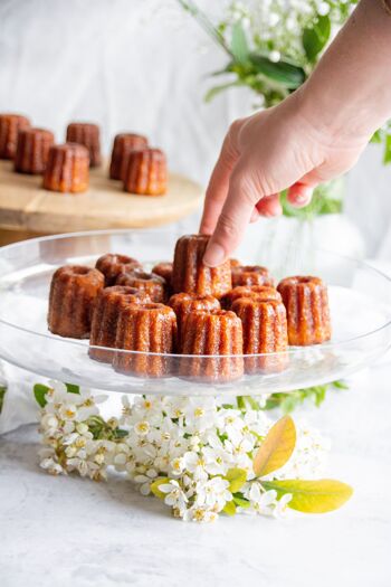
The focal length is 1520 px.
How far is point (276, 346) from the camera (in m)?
1.255
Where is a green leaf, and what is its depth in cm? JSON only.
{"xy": [312, 493], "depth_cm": 121.5}
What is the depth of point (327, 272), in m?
1.463
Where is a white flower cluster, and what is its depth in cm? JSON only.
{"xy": [174, 451], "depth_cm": 121.5}
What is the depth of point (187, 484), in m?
1.199
